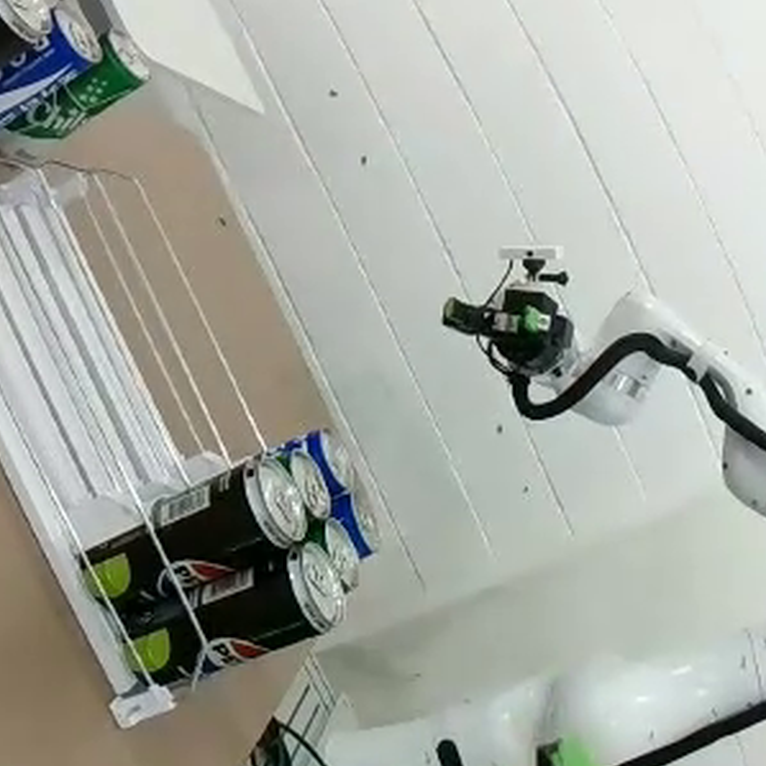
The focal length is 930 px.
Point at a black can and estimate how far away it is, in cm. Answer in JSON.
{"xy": [270, 608], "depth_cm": 53.3}
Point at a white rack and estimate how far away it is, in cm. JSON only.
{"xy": [88, 449], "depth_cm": 63.0}
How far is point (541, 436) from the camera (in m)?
2.09
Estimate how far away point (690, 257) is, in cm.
189.3
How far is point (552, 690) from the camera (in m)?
1.05
